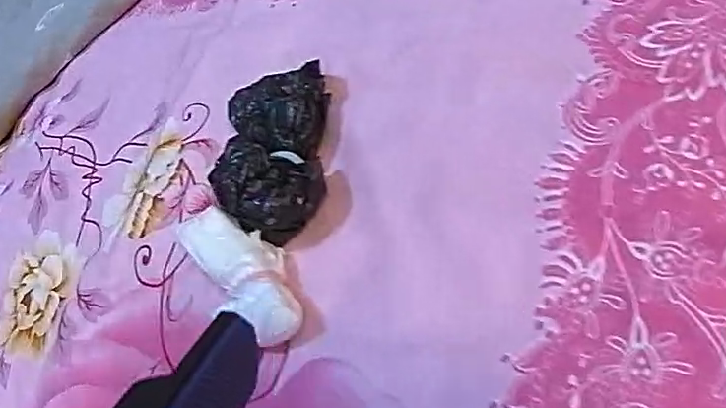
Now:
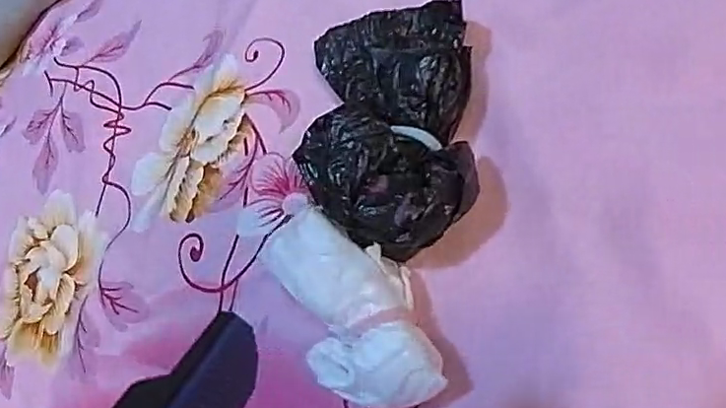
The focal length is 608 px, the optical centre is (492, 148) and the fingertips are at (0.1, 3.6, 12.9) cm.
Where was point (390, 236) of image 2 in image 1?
[262, 220]
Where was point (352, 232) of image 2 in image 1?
[240, 221]
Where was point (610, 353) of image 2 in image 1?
[415, 294]
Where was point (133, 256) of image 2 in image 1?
[102, 269]
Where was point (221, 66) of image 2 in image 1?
[165, 126]
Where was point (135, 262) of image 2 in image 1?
[103, 272]
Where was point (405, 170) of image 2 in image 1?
[275, 176]
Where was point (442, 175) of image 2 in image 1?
[296, 177]
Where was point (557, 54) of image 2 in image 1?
[389, 91]
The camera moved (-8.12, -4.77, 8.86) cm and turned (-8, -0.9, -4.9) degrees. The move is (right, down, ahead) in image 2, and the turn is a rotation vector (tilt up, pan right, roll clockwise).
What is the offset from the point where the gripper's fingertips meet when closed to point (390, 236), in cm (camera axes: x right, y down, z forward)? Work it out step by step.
In image 1: (262, 220)
Lens distortion: small
Corrected for the turn = (262, 220) rotated by (8, 0.9, 4.9) degrees = (272, 115)
Disparity in y = 115 - 236 = -121 px
Pixels from centre = 115 - 148 = -33 px
Depth = (focal length · move down - pixels from centre · move ahead) / disparity = (608 · (-4.77) - (-33) · 8.86) / (-121) = (-2900.16 - (-292.38)) / (-121) = -2607.78 / (-121) = 21.6 cm
Right of the camera = (x - centre x) · depth / focal length = (390 - 492) · 21.6 / 608 = -3.6 cm
Down from the camera = (y - centre y) · depth / focal length = (236 - 148) · 21.6 / 608 = 3.1 cm
From the fingertips = (right, down, depth) - fingertips = (-3.6, 3.1, 21.6) - (0.1, 3.6, 12.9) = (-3.7, -0.5, 8.7) cm
If I closed now, would that point be between the fingertips? no
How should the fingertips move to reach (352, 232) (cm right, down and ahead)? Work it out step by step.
In image 1: (240, 221)
Lens distortion: large, but it has little effect on this depth
Corrected for the turn = (240, 221) rotated by (8, 0.9, 4.9) degrees = (251, 115)
Disparity in y = 115 - 232 = -117 px
Pixels from centre = 115 - 148 = -33 px
Depth = (focal length · move down - pixels from centre · move ahead) / disparity = (608 · (-4.77) - (-33) · 8.86) / (-117) = (-2900.16 - (-292.38)) / (-117) = -2607.78 / (-117) = 22.3 cm
Right of the camera ≈ -5.3 cm
Down from the camera ≈ 3.2 cm
From the fingertips = (right, down, depth) - fingertips = (-5.3, 3.2, 22.3) - (0.1, 3.6, 12.9) = (-5.4, -0.4, 9.4) cm
If I closed now, would that point be between the fingertips? no
